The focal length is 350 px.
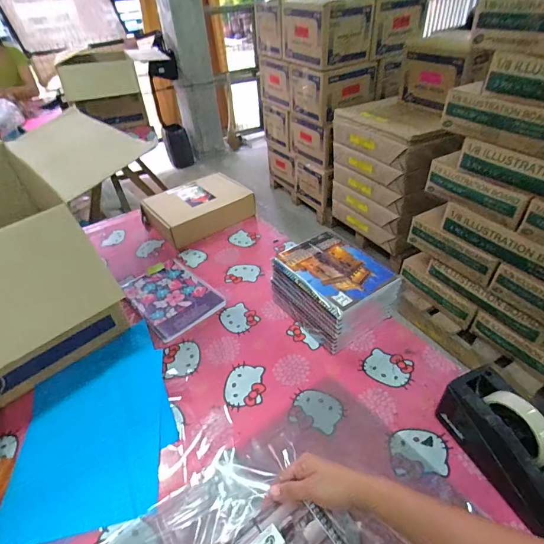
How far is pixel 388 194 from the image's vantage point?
183.5 cm

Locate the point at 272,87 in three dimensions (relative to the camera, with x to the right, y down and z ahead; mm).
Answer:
(6, -1249, 2356)

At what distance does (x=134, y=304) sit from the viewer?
77.3 cm

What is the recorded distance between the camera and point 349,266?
0.66m

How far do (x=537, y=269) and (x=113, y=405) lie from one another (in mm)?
1348

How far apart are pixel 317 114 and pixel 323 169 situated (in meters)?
0.34

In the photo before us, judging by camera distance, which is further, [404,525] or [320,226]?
[320,226]

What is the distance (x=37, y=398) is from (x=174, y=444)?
0.28 metres

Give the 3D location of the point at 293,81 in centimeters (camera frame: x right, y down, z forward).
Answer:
(13.4, -117.7, 215.7)

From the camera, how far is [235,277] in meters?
0.84

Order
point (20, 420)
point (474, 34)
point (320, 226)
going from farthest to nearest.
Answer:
point (320, 226), point (474, 34), point (20, 420)

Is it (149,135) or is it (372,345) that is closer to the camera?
(372,345)

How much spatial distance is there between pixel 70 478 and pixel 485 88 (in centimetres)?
151.9

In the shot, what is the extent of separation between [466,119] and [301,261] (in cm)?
95.5

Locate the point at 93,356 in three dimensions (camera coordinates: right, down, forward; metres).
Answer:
(-0.347, 0.164, 0.677)

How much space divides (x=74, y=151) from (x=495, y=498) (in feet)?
2.80

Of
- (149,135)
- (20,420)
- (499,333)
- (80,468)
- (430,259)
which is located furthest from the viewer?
(149,135)

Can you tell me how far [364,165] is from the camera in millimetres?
1905

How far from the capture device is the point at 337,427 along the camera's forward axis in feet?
1.80

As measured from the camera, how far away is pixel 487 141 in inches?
46.87

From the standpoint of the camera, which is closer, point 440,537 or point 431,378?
point 440,537

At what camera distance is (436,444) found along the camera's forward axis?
51.7 centimetres

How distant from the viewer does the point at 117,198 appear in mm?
2163
